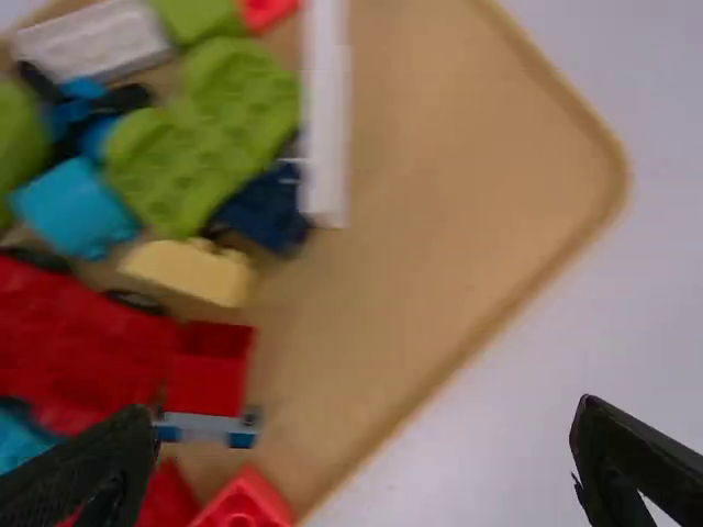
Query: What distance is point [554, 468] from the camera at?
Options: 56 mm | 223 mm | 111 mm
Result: 223 mm
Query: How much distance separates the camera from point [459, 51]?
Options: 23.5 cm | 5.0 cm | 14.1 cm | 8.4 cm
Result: 23.5 cm
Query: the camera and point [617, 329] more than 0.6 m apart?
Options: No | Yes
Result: No
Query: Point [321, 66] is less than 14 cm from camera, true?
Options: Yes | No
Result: No
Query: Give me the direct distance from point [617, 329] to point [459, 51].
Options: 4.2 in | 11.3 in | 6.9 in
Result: 6.9 in
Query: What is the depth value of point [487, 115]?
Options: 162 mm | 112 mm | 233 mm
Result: 233 mm
